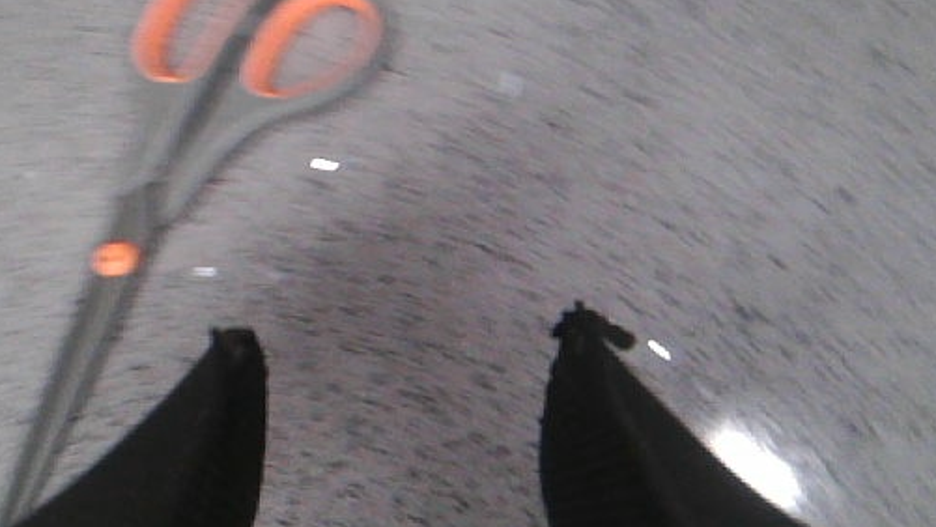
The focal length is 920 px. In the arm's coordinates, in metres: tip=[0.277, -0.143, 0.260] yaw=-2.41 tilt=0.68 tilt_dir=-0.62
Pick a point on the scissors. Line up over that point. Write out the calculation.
Scissors: at (210, 98)
Going straight down, the gripper lands at: (477, 417)
Gap right in the picture ≈ -0.086 m
Gap up in the picture ≈ 0.095 m
Picture right, in the arm's axes = (cos(yaw), sin(yaw)) = (cos(-2.41), sin(-2.41)) = (-0.744, -0.668)
Picture up, in the arm's axes = (-sin(yaw), cos(yaw)) = (0.668, -0.744)
Move = gap right × picture right + gap up × picture up = -0.086 × (-0.744, -0.668) + 0.095 × (0.668, -0.744) = (0.127, -0.013) m
New position = tip + move = (0.277, -0.143) + (0.127, -0.013) = (0.404, -0.156) m
Length of the move = √(0.127² + (-0.013)²) = 0.128 m
Lined up to begin with (within 0.02 m)? 0.128 ≥ 0.02, so no
